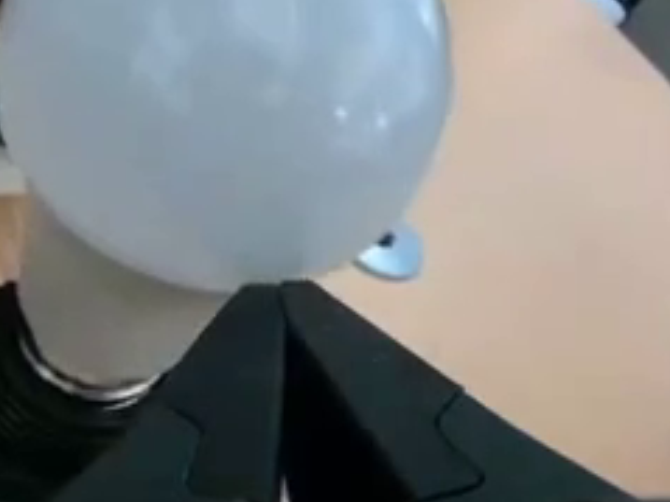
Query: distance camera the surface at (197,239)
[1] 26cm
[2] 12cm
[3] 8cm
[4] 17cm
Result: 2
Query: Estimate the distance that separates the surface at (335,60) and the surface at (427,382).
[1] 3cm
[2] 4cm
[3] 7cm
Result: 2
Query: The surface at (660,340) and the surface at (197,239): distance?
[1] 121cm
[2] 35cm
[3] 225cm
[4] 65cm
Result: 4
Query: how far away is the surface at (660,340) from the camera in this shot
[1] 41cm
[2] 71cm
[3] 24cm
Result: 2
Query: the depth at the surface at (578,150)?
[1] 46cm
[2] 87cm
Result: 2
